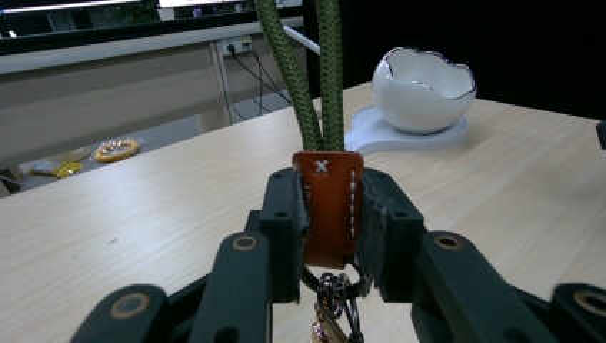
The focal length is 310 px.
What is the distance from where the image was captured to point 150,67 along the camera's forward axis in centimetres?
142.8

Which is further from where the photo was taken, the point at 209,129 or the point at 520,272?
the point at 209,129

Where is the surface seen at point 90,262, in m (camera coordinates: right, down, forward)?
(-0.191, 0.081, 0.276)

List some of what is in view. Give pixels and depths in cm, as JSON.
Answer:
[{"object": "small charm", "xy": [332, 296], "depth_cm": 9.3}]

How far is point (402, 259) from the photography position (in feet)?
0.252

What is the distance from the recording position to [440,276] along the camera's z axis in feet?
0.199

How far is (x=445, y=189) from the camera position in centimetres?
33.6

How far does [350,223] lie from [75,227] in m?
0.342

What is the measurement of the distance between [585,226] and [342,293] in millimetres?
296

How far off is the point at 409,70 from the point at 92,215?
456 millimetres

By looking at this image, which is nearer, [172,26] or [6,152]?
[172,26]

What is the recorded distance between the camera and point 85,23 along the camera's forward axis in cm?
161.1

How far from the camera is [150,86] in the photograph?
1.467m

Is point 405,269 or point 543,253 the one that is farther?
point 543,253

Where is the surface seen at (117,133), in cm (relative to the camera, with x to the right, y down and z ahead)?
(-88.9, -18.3, 147.9)

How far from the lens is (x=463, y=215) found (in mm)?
296

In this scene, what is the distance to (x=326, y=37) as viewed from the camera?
0.100 metres

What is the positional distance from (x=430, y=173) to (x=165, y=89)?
4.793 ft
